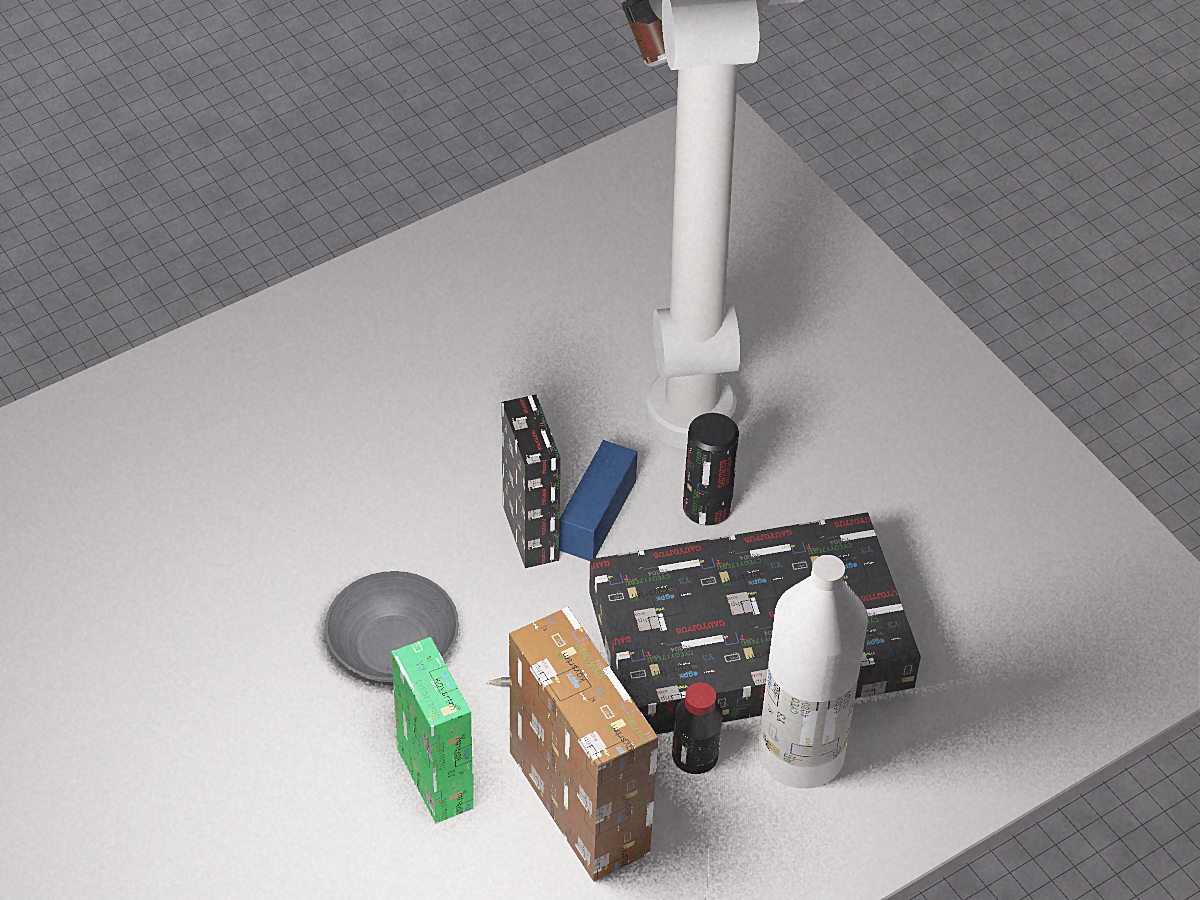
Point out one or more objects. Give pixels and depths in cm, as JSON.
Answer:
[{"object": "bottle", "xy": [697, 730], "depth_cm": 262.8}, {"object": "bowl", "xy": [388, 621], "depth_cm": 279.2}]

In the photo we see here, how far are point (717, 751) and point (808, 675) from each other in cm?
19.2

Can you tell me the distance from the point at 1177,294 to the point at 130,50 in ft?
5.857

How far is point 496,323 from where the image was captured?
306.5 centimetres

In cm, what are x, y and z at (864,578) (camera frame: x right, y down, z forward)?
(27.4, 13.3, 277.5)

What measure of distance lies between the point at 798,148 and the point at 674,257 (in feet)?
5.494

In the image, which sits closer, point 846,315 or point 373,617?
point 373,617

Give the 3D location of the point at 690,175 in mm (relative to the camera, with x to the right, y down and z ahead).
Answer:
(91, -276, 2689)

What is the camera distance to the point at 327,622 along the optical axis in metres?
2.747

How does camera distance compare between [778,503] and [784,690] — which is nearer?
[784,690]

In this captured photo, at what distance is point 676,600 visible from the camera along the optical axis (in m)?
2.751

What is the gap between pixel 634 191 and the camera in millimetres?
3203

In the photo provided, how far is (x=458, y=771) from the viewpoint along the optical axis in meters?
2.590

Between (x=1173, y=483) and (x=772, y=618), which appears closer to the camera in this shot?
(x=772, y=618)

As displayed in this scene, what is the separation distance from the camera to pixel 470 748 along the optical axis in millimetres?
2569

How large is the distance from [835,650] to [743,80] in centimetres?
217.2

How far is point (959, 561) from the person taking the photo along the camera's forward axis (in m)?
2.864

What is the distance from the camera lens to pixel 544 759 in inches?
102.13
